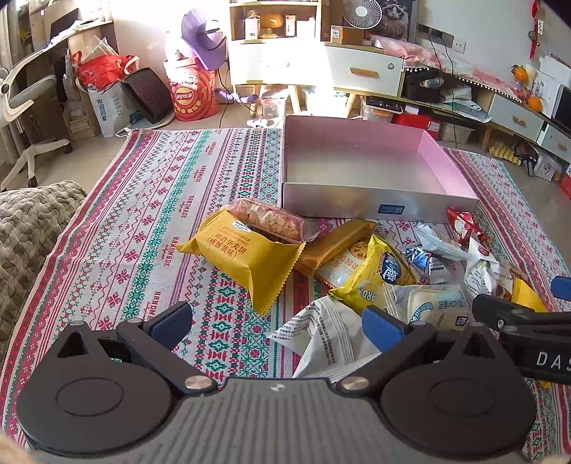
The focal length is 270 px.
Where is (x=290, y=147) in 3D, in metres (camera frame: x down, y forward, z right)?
(-0.153, 0.404, 0.020)

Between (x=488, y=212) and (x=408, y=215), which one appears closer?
(x=408, y=215)

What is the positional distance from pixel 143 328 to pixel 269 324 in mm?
141

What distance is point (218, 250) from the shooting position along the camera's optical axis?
22.5 cm

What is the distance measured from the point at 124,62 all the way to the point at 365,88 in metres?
1.284

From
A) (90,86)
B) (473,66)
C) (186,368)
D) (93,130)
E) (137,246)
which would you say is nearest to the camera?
(186,368)

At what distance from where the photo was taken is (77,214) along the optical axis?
31.0cm

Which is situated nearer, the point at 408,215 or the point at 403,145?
the point at 408,215

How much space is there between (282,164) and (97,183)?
0.306 meters

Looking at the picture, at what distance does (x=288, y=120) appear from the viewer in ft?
1.308

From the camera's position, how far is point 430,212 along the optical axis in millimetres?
285

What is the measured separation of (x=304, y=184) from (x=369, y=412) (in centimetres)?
24.1

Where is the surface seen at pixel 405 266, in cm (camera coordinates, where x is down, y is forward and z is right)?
(2.0, 22.5, 11.8)

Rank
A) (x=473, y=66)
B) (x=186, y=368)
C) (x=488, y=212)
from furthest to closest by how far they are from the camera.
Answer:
(x=473, y=66)
(x=488, y=212)
(x=186, y=368)

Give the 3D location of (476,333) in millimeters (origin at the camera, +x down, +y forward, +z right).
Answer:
(31, 71, 70)

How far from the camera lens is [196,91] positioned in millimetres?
1123

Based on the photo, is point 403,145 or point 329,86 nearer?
point 403,145

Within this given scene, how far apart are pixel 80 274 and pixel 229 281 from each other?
0.182 metres

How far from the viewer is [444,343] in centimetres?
7.6

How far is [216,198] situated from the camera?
12.88 inches

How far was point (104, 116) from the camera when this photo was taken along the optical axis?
1.124 meters

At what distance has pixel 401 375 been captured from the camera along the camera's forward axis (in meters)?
0.059

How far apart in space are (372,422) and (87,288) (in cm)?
29.7
